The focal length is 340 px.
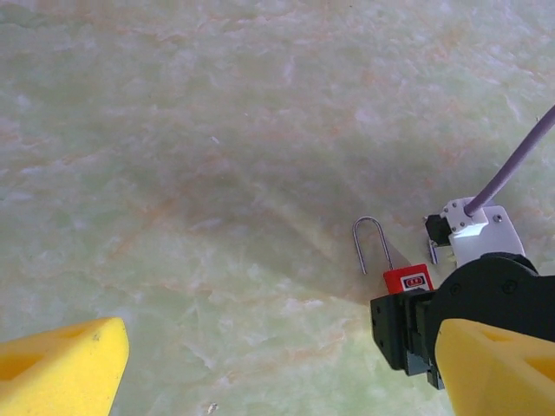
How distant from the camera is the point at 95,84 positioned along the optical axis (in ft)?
1.098

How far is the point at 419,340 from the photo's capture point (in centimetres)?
23.6

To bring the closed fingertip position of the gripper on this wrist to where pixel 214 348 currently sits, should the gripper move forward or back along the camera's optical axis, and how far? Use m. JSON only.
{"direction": "forward", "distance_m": 0.192}

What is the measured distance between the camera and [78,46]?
343 mm

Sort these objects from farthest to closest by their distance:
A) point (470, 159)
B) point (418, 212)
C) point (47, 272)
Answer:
point (470, 159) → point (418, 212) → point (47, 272)

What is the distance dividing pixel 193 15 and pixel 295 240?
0.922 feet

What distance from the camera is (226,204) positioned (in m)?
0.327

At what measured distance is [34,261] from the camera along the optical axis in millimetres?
277

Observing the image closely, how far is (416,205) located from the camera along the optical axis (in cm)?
37.5

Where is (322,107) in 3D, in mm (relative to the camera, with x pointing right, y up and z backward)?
(51, 114, -386)

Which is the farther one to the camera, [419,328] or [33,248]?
[33,248]

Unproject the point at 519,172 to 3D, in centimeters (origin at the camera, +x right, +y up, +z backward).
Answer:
(30.4, 4.5, -42.4)

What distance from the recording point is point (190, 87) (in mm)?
357

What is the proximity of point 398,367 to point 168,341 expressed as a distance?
18.5 cm

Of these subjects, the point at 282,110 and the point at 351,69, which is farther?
the point at 351,69

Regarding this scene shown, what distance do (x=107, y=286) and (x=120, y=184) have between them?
9.2 centimetres

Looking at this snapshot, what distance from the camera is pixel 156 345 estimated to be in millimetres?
279

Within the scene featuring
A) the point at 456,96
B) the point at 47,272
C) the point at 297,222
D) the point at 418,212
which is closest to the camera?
the point at 47,272

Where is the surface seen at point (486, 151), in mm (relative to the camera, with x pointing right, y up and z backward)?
(262, 71, -422)

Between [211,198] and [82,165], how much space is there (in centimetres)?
11.9

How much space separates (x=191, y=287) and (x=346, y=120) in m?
0.246

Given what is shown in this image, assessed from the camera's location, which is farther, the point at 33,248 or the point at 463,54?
the point at 463,54

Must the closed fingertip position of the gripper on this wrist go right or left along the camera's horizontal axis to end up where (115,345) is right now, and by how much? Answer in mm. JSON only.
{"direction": "left", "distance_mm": 43}

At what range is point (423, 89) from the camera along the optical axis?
1.407ft

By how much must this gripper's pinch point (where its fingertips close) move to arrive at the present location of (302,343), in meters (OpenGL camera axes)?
(0.021, -0.092, -0.209)

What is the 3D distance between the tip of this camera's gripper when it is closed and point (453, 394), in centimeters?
4.8

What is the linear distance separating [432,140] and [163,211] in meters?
0.317
